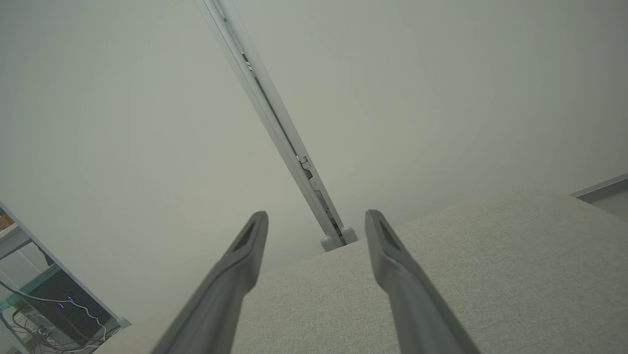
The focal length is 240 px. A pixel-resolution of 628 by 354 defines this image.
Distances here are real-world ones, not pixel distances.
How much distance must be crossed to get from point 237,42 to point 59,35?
0.481 meters

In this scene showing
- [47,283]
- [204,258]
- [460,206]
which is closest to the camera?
[460,206]

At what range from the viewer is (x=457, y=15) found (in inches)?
20.82

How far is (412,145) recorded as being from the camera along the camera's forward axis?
2.159ft

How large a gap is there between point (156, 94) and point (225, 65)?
0.691 feet

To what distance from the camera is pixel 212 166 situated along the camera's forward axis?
0.714 m

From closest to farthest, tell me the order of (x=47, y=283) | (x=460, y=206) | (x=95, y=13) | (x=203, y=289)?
1. (x=203, y=289)
2. (x=460, y=206)
3. (x=95, y=13)
4. (x=47, y=283)

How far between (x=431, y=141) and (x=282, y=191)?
443 mm

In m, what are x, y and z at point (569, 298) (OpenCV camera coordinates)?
(0.245, 0.097, 0.218)

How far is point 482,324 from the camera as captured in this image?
23.4 centimetres

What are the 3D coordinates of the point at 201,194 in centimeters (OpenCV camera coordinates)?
(-34.6, -0.7, 75.3)

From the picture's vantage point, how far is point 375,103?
622mm

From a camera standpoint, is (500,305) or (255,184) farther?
(255,184)

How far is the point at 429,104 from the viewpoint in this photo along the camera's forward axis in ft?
2.006

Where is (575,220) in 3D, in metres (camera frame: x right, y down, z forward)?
(0.336, 0.029, 0.293)

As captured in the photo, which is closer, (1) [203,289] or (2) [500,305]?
(1) [203,289]

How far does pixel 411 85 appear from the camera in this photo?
597 millimetres

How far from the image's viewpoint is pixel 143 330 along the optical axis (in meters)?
0.552

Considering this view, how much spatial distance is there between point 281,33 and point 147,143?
1.588ft

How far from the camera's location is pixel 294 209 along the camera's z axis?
2.483ft

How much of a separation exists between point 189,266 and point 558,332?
951 millimetres

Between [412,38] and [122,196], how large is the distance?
3.111ft
